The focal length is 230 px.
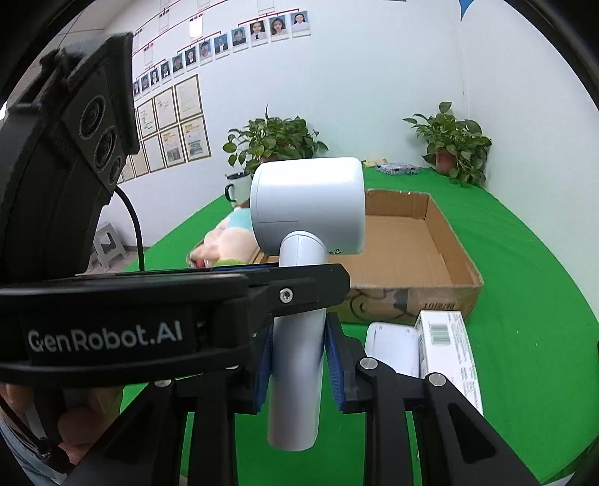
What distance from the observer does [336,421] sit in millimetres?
199

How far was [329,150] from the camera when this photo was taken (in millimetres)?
1267

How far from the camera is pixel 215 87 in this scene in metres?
1.177

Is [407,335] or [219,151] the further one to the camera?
[219,151]

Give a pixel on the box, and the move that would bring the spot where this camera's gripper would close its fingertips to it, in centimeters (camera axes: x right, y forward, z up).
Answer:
[412, 299], offset (14.1, 13.4, -1.5)

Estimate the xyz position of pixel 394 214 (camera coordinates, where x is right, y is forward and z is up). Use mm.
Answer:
(245, 554, 118)

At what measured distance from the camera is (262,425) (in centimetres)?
20.2

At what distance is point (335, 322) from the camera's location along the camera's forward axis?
0.110 metres

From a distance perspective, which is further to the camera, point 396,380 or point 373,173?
point 373,173

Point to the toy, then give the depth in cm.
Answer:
(225, 243), 34.8 cm

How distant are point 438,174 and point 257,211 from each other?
123.7 centimetres

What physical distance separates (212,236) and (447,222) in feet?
1.401

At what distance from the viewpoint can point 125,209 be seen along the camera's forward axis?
6.769ft

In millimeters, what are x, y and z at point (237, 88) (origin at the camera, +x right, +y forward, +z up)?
(-408, 1160, 1120)

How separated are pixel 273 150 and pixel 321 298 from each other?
1.134 metres

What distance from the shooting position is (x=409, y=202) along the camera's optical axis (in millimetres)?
525

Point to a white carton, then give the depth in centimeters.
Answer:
(449, 351), 20.8 centimeters

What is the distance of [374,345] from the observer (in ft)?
0.823

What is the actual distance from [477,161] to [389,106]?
0.578 meters

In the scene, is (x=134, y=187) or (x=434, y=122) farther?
(x=134, y=187)
